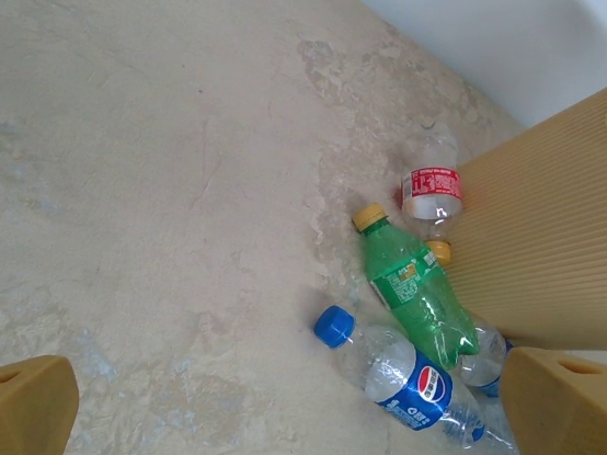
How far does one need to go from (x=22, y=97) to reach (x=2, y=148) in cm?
4.0

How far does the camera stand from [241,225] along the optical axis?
0.344m

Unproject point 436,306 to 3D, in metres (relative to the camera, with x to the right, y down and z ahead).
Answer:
(0.117, 0.069, 0.386)

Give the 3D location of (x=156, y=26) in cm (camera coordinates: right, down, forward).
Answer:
(-12.4, -16.9, 34.7)

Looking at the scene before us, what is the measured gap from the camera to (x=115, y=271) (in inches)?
10.75

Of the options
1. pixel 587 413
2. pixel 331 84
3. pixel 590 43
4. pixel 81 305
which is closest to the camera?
pixel 587 413

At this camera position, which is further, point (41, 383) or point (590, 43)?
point (590, 43)

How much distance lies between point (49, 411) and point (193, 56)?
33.7 cm

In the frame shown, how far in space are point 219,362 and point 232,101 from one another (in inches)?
8.67

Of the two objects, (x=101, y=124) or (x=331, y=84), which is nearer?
(x=101, y=124)

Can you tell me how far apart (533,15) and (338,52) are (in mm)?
299

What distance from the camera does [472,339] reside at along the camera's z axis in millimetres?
388

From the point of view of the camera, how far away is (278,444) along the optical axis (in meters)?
0.311

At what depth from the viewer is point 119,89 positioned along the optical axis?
31.1 centimetres

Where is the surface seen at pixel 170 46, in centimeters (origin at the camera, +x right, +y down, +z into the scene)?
(-11.3, -15.3, 35.0)

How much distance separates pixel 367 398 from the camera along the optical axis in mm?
373

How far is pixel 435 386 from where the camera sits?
34.2cm

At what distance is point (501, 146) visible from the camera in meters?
0.471

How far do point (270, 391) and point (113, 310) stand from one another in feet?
0.423

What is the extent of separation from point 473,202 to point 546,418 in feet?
1.320

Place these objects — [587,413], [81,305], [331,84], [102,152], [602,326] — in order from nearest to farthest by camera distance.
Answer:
[587,413]
[81,305]
[102,152]
[602,326]
[331,84]

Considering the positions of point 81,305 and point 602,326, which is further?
point 602,326

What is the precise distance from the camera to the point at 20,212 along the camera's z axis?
24.8cm
